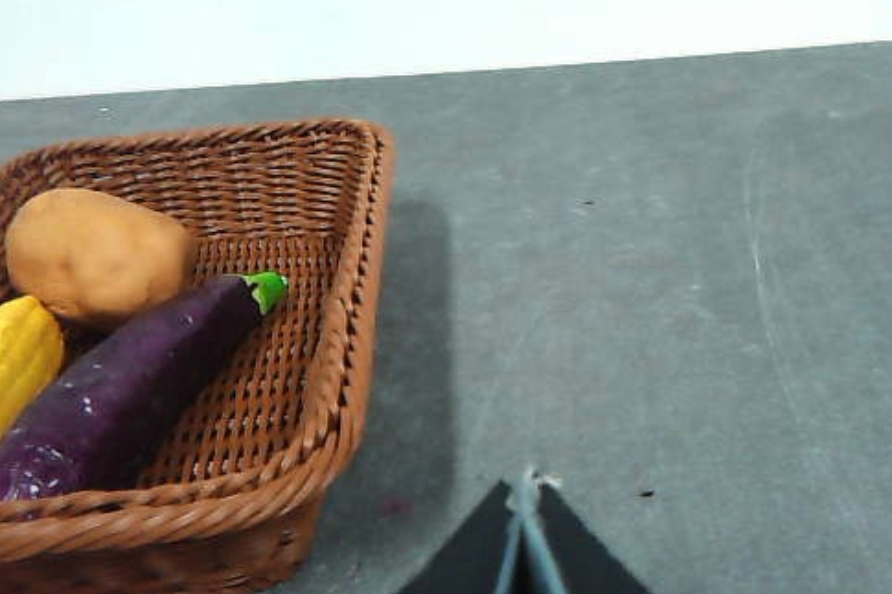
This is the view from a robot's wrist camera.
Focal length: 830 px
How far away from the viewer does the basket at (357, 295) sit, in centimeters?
about 29.7 cm
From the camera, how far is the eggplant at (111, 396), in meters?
about 0.275 m
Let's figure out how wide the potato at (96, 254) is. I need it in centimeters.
about 5.3 cm
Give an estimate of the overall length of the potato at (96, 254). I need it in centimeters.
about 7.8 cm
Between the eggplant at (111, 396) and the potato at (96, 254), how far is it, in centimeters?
about 8.3 cm
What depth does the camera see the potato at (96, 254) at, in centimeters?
about 33.0 cm
